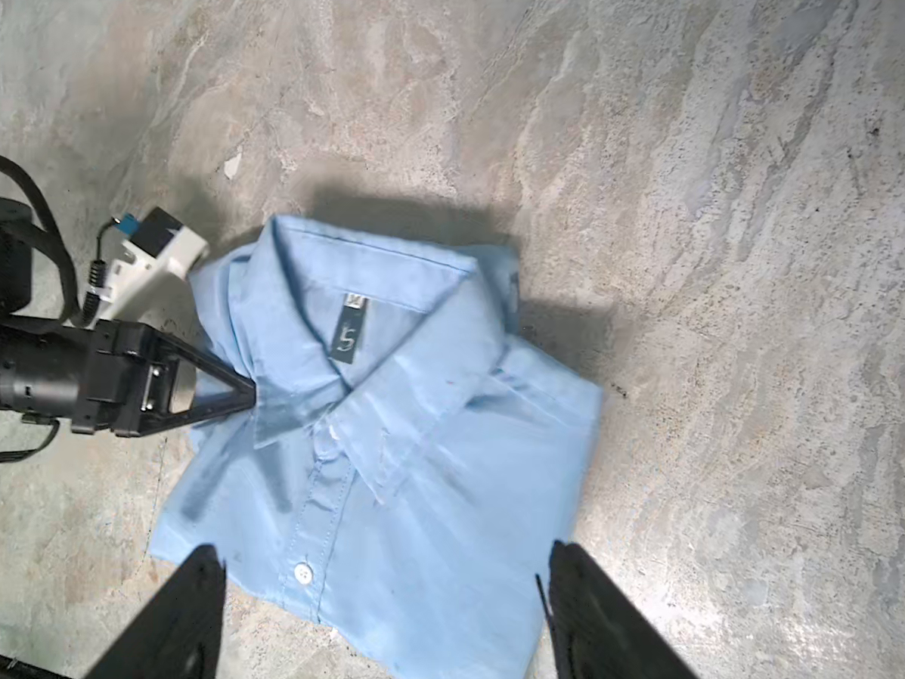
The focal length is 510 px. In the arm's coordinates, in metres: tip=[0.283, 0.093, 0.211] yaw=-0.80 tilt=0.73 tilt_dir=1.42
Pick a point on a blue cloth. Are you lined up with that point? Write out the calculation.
Blue cloth: pixel (399, 469)
Where the gripper would land, going straight down: (548, 423)
Gap right in the picture ≈ -0.077 m
Gap up in the picture ≈ -0.027 m
Picture right, in the arm's axes = (cos(yaw), sin(yaw)) = (cos(-0.80), sin(-0.80)) = (0.697, -0.717)
Picture up, in the arm's axes = (-sin(yaw), cos(yaw)) = (0.717, 0.697)
Move = gap right × picture right + gap up × picture up = -0.077 × (0.697, -0.717) + (-0.027) × (0.717, 0.697) = (-0.073, 0.036) m
Target = tip + move = (0.283, 0.093) + (-0.073, 0.036) = (0.210, 0.129) m
Length of the move = √((-0.073)² + 0.036²) = 0.081 m
Lined up (within 0.02 m)? 0.081 ≥ 0.02, so no
